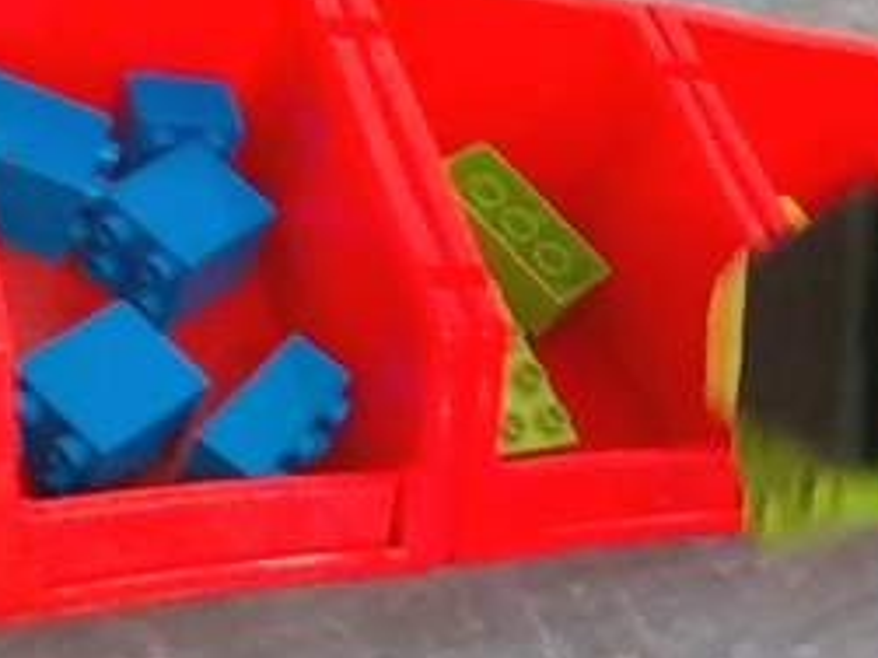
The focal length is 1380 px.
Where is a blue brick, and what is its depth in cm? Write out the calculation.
Pixel: (180, 225)
Opposite edges: (118, 183), (232, 286)
Apparent size = √((232 − 118)² + (286 − 183)²) = 154 px
Real size ≈ 4.3 cm
Depth = focal length × real size ÷ apparent size = 1380 × 4.3 ÷ 154 = 38.5 cm
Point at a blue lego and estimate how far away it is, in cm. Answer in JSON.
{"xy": [110, 393], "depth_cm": 33.8}
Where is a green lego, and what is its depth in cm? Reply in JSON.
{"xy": [543, 267], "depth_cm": 45.1}
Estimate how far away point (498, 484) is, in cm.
36.8
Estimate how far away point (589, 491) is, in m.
0.388
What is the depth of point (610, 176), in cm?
47.3
